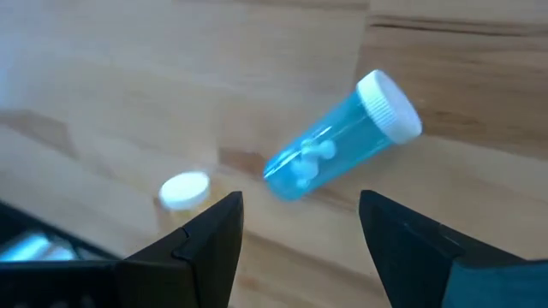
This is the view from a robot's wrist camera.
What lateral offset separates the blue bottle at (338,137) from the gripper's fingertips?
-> 0.5 inches to the right.
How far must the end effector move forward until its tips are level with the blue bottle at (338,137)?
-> 0.2 inches.
